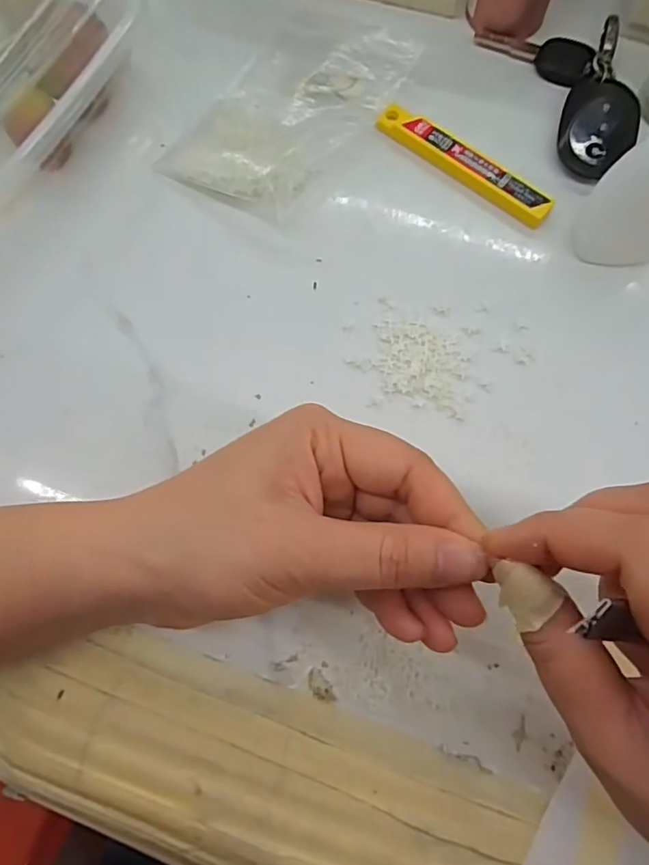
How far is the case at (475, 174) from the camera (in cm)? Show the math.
Endpoints: (383, 111), (547, 217)
Physical size ≈ 10.1 cm
Apparent size = √((547 - 383)² + (217 - 111)²) = 195 px
Focal length ≈ 550 px
Depth = focal length × physical size / apparent size = 550 × 10.1 / 195 = 28.5 cm
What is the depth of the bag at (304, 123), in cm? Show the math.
Endpoints: (384, 29), (222, 199)
Physical size ≈ 12.3 cm
Apparent size = √((384 - 222)² + (199 - 29)²) = 235 px
Depth = focal length × physical size / apparent size = 550 × 12.3 / 235 = 28.8 cm
